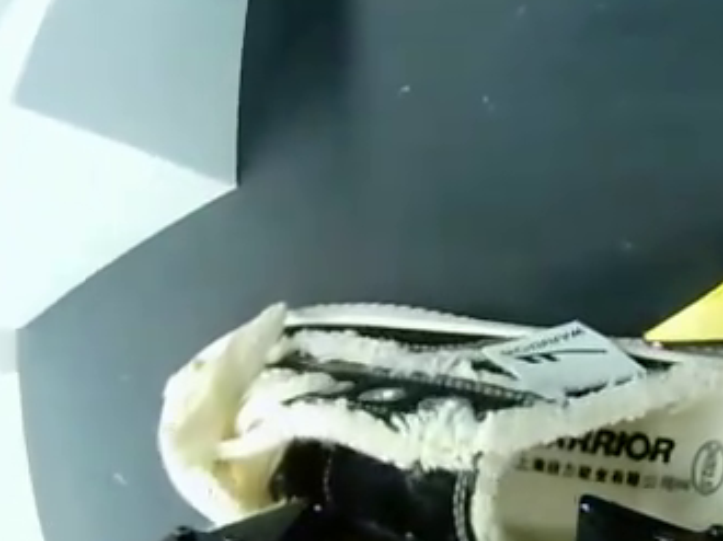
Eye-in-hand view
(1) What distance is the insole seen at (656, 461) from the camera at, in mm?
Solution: Roughly 115 mm
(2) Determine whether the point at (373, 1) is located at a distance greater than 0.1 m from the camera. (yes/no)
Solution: Yes
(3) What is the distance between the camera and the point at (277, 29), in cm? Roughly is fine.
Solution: Roughly 27 cm
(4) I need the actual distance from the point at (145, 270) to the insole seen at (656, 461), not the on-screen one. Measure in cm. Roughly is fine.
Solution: Roughly 30 cm
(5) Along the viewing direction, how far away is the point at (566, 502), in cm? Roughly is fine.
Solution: Roughly 13 cm
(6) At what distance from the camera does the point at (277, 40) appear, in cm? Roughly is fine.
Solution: Roughly 27 cm
